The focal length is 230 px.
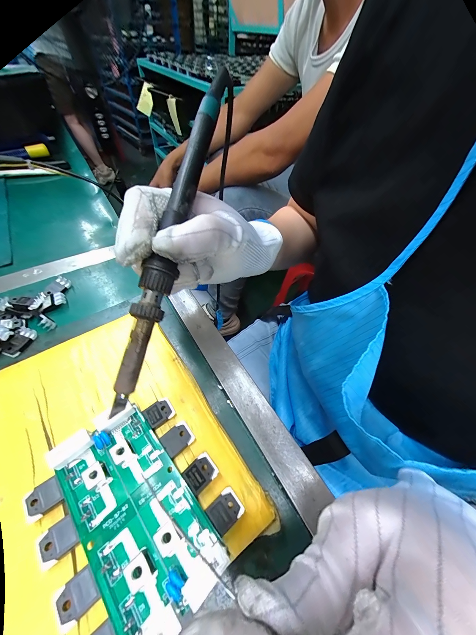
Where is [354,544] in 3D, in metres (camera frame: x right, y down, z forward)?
(0.043, 0.084, 0.086)

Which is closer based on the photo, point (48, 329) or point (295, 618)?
point (295, 618)

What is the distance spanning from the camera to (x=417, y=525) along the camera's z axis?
8.4 centimetres

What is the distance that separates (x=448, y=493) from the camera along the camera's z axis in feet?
0.388

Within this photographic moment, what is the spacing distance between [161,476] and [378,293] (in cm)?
18.8

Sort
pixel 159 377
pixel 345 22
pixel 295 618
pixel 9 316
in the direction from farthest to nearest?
1. pixel 345 22
2. pixel 9 316
3. pixel 159 377
4. pixel 295 618

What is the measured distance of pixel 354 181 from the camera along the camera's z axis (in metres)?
0.189

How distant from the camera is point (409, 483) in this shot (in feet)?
0.420

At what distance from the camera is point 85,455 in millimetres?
142

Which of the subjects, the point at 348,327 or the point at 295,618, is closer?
the point at 295,618

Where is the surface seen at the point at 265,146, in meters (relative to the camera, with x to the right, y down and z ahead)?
(0.050, -0.312, 0.420)

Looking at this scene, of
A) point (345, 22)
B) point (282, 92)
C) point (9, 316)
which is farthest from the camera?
point (282, 92)

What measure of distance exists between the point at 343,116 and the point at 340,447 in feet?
1.003

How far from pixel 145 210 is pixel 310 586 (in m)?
0.182

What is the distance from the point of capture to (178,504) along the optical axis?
0.129m

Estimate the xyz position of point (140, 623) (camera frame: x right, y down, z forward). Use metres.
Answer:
(-0.044, 0.136, 0.103)

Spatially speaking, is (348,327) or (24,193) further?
(24,193)

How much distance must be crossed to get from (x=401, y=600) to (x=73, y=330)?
0.887ft

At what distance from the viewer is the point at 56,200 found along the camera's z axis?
1.309 ft

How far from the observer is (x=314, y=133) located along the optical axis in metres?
0.253

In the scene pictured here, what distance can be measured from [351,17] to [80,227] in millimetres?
562

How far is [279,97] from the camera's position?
0.597 m

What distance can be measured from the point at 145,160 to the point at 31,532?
2.879 m
